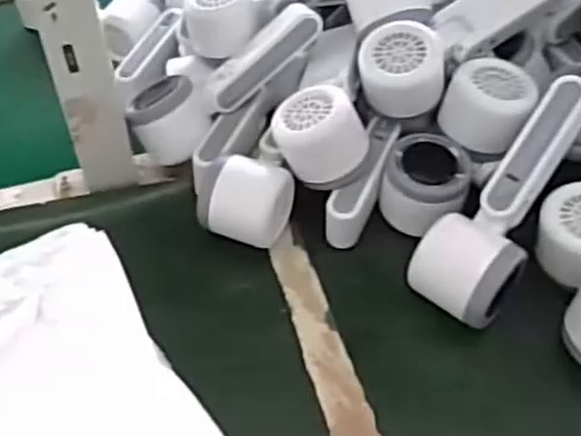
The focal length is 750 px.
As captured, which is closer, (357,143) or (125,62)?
(357,143)

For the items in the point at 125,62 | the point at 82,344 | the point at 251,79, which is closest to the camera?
the point at 82,344

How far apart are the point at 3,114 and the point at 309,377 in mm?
700

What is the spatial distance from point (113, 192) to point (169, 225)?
6.3cm

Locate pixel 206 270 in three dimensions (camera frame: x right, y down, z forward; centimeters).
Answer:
(-6.0, 3.6, 52.5)

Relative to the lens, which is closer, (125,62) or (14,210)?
(14,210)

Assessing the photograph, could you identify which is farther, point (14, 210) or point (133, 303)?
point (14, 210)

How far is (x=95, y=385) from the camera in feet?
1.452

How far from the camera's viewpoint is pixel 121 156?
1.842 ft

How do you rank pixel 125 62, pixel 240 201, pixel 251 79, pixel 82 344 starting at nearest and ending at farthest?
pixel 82 344 → pixel 240 201 → pixel 251 79 → pixel 125 62

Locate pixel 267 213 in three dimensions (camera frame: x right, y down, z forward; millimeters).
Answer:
(-17, -4, 513)

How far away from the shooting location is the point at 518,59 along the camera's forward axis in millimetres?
588

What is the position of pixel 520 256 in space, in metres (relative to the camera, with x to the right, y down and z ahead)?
(0.139, 0.021, 0.489)

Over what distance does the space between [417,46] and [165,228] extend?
0.220 metres

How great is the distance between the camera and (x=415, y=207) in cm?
55.5

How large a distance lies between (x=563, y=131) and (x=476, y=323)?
0.440ft

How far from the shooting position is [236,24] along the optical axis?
1.916 feet

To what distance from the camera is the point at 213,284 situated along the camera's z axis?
1.709 feet

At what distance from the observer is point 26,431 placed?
16.34 inches

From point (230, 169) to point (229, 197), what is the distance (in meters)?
0.020

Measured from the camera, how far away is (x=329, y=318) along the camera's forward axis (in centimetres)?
51.9

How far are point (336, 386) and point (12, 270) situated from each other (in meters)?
0.217

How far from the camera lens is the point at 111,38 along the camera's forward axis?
0.659 metres
